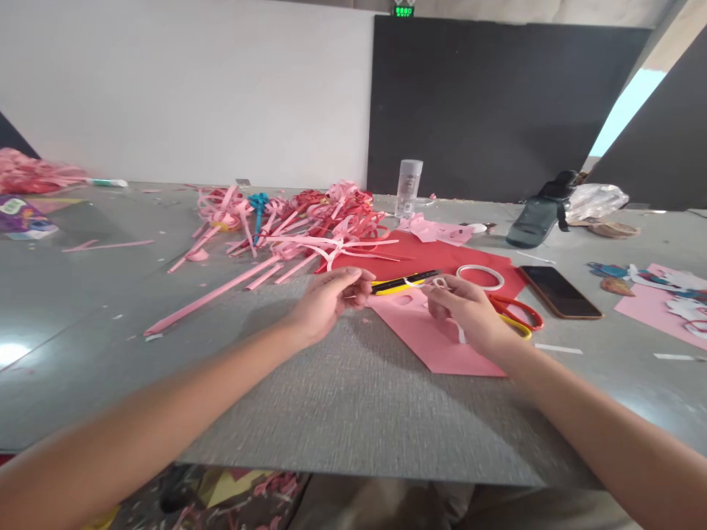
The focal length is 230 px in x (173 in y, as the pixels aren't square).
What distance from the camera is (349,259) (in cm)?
50.5

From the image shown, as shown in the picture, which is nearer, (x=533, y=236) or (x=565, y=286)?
(x=565, y=286)

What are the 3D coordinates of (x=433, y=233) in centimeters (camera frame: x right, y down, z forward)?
(21.6, -11.1, 60.0)

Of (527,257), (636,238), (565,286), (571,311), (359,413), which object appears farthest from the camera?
(636,238)

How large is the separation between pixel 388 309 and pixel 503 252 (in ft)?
1.198

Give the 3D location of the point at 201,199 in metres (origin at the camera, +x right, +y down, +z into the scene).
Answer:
(-0.421, -0.244, 0.719)

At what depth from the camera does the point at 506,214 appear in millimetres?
719

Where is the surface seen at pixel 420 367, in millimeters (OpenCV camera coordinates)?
(87, 174, 287)

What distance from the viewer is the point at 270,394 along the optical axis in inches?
10.86

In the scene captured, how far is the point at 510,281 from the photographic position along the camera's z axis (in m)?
0.420

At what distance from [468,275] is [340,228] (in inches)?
12.47

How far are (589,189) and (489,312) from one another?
2.486 ft

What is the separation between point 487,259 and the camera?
48.6 cm

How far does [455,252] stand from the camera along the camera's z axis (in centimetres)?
51.5

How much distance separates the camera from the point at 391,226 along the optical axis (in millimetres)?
667

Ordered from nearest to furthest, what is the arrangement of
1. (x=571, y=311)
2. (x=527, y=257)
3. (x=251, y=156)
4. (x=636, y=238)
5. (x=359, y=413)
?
(x=359, y=413) < (x=571, y=311) < (x=527, y=257) < (x=636, y=238) < (x=251, y=156)

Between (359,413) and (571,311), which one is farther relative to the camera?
(571,311)

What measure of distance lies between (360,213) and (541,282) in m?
0.457

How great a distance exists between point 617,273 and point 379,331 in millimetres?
569

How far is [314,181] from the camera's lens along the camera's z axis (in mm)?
894

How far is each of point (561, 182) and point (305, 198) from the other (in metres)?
0.618

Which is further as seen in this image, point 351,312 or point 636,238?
point 636,238

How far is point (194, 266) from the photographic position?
51.3 centimetres
